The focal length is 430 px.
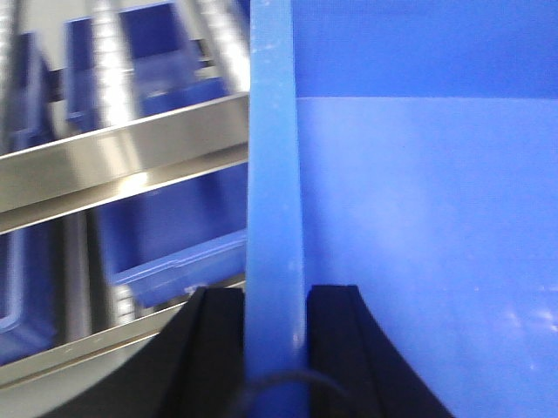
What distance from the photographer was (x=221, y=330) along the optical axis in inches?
3.71

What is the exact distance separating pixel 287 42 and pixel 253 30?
0.90 inches

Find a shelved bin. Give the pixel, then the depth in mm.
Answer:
(174, 236), 936 mm

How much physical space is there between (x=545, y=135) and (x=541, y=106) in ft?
0.090

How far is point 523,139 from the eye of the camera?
12.83 inches

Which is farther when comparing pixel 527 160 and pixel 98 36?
pixel 98 36

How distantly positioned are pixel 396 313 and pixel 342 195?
87mm

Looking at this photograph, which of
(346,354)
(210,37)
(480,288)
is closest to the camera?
(346,354)

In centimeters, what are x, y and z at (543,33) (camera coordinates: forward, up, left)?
(30.9, 11.2, -19.6)

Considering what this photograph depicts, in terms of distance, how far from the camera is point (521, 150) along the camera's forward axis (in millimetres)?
323

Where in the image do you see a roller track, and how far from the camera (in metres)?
(109,53), 0.543 metres

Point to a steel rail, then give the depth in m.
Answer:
(122, 156), 0.421 m

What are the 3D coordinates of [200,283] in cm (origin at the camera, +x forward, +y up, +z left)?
(81.9, -17.8, 13.0)

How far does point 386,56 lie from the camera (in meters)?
0.306

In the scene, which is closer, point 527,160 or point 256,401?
point 256,401

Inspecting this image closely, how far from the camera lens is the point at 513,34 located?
30.3 centimetres

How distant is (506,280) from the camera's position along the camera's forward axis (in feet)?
0.929

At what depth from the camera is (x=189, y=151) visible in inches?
17.60

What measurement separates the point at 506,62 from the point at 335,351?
1.017 ft

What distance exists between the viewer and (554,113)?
31.9cm

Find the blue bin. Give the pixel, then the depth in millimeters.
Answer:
(419, 226), 295 millimeters
